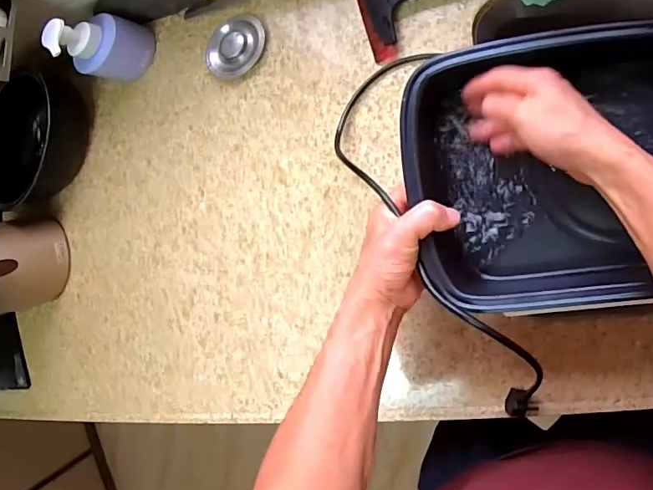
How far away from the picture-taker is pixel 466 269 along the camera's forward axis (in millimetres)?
471

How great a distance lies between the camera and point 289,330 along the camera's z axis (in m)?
0.63

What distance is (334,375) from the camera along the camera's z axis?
405 mm

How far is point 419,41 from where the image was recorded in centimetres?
55.0

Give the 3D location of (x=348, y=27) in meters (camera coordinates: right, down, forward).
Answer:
(0.012, -0.260, 0.581)

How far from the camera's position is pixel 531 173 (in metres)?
0.45

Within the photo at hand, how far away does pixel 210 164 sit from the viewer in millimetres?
656

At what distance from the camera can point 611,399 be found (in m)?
0.49

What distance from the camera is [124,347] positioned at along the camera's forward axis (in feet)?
2.41

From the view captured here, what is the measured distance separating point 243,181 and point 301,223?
96 mm

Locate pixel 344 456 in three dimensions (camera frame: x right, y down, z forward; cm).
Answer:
(0.9, 15.8, 37.0)

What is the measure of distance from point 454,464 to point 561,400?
16.6 centimetres

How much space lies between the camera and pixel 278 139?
62.0cm

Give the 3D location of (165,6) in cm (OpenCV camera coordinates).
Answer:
(-23.9, -33.3, 63.8)

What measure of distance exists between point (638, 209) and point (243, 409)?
54.5 cm
